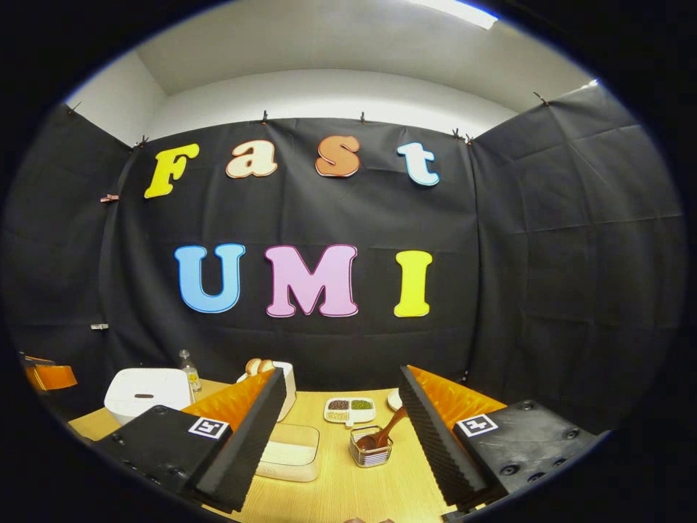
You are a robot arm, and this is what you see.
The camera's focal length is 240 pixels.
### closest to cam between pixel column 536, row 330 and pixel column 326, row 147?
pixel column 536, row 330

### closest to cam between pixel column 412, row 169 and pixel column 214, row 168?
pixel column 214, row 168

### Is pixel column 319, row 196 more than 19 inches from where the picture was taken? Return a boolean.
true

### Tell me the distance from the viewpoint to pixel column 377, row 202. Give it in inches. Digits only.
39.3

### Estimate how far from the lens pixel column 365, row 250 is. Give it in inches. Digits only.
37.6

